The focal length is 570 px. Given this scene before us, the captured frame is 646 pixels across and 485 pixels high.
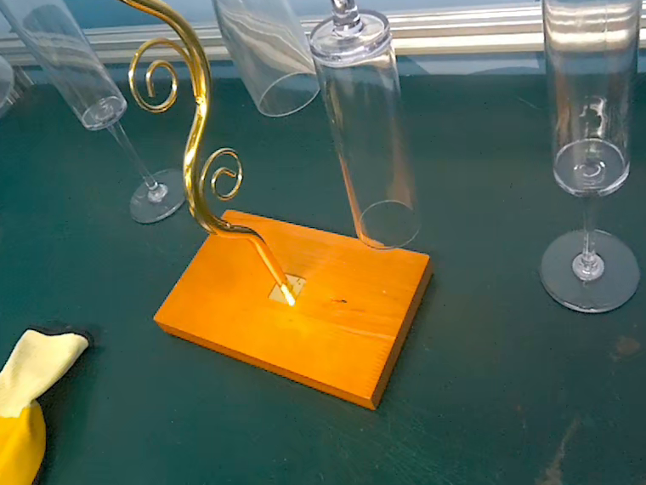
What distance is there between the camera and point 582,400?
1.229ft

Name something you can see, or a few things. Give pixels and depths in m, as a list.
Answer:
- desk [424, 442]: 0.391 m

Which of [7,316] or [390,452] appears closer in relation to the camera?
[390,452]

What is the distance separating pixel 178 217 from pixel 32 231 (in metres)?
0.189

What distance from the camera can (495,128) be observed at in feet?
1.810

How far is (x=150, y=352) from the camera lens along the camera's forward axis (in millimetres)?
514

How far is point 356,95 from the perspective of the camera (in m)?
0.311

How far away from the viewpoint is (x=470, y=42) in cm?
53.8

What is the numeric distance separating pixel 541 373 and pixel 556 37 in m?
0.217

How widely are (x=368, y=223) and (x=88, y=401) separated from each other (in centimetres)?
29.1

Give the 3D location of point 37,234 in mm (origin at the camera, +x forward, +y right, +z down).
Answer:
(670, -321, -10)

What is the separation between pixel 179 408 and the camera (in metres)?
0.469

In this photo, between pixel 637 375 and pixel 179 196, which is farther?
pixel 179 196

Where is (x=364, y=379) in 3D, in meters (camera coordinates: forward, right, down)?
(0.411, 0.031, 0.090)

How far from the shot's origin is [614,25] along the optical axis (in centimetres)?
26.6

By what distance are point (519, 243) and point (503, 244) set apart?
13 mm

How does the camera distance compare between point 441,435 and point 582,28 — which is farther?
point 441,435

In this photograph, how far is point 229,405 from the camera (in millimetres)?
457
